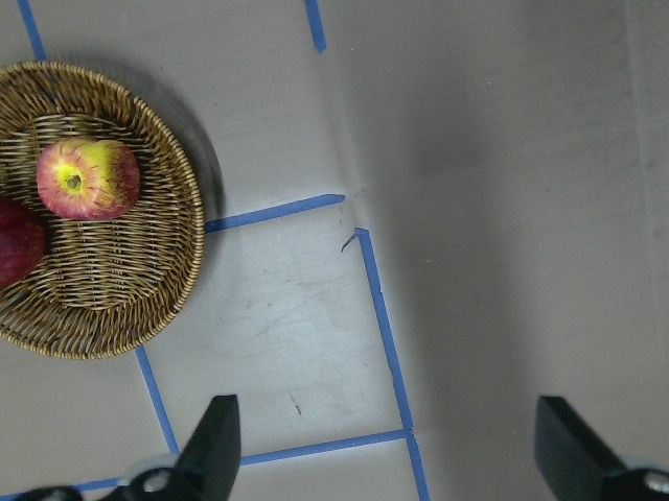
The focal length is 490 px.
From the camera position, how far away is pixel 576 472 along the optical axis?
4.38 inches

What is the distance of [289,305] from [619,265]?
295mm

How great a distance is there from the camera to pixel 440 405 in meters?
0.47

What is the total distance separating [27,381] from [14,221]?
190mm

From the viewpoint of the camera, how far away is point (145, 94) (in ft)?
1.38

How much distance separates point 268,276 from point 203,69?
0.614 feet

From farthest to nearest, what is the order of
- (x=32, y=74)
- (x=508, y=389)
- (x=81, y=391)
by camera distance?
(x=81, y=391) → (x=508, y=389) → (x=32, y=74)

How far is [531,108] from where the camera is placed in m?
0.40

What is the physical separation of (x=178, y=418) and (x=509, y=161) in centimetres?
40.0

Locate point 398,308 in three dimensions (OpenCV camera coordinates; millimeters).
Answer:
(51, 54, 448)

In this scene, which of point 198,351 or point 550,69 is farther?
point 198,351

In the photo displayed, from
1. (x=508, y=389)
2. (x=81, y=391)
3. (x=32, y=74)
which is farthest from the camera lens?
(x=81, y=391)

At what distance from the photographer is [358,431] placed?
1.579 feet

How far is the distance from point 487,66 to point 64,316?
0.44 meters

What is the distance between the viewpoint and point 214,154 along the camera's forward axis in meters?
0.43

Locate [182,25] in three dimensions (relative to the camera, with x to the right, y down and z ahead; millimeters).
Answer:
(-133, -186, 404)

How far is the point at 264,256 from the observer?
0.45 m

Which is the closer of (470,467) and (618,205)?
(618,205)

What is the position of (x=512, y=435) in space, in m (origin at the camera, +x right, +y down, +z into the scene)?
(0.163, 0.180, 0.470)

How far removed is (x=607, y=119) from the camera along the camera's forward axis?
0.40 m

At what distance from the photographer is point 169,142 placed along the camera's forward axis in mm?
387

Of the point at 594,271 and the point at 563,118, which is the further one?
the point at 594,271

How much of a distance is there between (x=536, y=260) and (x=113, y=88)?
37.8 centimetres
